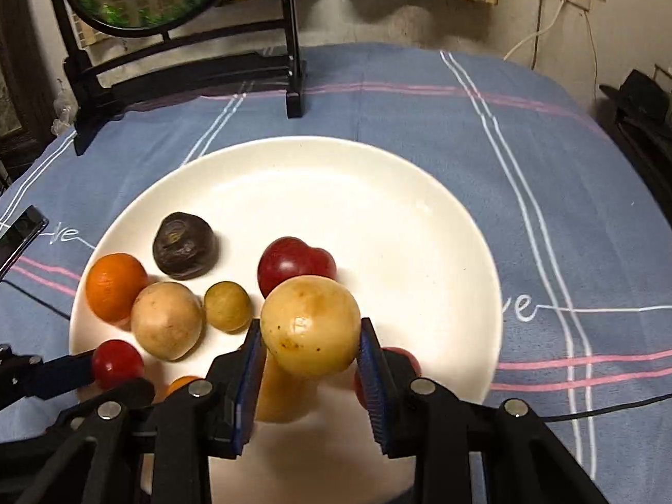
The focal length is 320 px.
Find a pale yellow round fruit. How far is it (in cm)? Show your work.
Location: (310, 316)
Edges: (261, 326), (360, 326)
Size in the image = 360 - 261 = 99 px
True size ≈ 3.3 cm
Distance from the camera = focal length × true size / size in the image = 320 × 3.3 / 99 = 10.7 cm
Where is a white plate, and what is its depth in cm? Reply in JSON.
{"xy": [413, 258], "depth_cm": 18.9}
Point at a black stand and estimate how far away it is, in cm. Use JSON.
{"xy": [100, 104], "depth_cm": 39.1}
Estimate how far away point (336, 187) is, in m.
0.231
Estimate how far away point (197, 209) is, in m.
0.233
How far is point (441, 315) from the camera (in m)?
0.161
